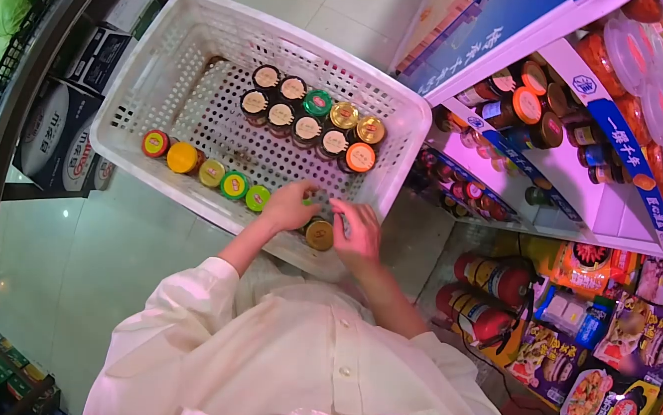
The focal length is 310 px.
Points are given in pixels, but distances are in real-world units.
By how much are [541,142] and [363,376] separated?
0.507 m

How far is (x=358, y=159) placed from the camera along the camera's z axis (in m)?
0.677

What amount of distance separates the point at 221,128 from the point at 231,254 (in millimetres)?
496

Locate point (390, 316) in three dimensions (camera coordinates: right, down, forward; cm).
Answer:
(9.2, 16.7, 44.7)

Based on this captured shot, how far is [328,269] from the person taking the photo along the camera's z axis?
1.709ft

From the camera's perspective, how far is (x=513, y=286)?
2.757ft

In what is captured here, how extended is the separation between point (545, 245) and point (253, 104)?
1090mm

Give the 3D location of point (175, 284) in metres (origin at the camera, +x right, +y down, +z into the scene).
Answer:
(-0.187, 0.093, 0.326)

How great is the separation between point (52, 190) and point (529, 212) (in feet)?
5.396

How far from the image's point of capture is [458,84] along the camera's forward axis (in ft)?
1.497

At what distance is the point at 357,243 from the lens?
46.4 centimetres

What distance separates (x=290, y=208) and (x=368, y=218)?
12.3 centimetres

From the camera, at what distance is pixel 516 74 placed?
1.389ft

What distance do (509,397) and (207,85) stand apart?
169.1 centimetres

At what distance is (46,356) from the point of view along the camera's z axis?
1.087 metres

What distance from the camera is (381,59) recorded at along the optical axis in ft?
4.162

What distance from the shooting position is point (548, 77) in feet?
1.445

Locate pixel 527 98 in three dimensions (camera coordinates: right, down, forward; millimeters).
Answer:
(339, -187, 422)
